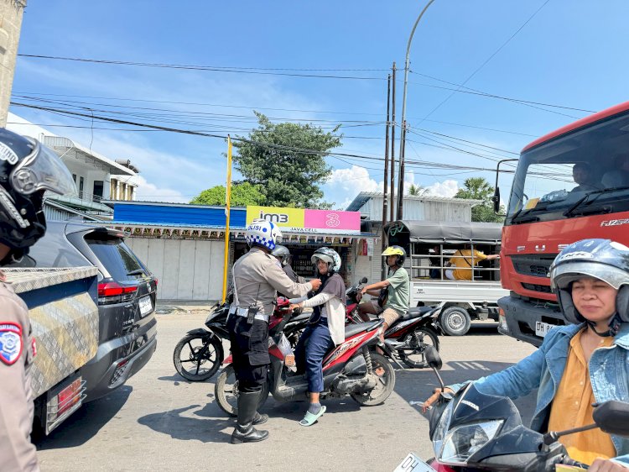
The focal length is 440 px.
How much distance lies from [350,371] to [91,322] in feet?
7.99

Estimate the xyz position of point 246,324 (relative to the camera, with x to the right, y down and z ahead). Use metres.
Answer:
(-0.56, 0.74, 3.65)

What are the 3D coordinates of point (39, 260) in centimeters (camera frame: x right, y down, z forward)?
(-227, 20, 361)

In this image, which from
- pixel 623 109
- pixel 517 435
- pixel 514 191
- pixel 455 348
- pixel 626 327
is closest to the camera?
pixel 517 435

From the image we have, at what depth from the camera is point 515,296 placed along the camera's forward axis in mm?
5102

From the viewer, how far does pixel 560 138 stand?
4.88m

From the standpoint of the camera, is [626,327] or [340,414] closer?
[626,327]

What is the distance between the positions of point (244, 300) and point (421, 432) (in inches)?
77.1

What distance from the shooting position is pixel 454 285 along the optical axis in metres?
9.34

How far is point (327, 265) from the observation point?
4.44 metres

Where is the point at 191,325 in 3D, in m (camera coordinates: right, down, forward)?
(-2.79, 2.03, 9.96)

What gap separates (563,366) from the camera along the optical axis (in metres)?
1.76

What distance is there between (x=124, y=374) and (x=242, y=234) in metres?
12.1

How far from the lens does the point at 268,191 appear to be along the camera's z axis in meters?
26.4

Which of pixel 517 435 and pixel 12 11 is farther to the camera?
pixel 12 11

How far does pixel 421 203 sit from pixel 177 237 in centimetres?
1128

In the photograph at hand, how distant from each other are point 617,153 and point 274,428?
406 cm

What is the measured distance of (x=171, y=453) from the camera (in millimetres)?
3414

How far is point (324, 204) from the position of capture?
2745cm

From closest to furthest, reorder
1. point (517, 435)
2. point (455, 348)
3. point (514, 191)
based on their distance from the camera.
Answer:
1. point (517, 435)
2. point (514, 191)
3. point (455, 348)

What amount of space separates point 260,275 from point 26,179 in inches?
99.8

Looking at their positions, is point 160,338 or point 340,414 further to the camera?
point 160,338

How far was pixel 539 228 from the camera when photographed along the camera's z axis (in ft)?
15.1
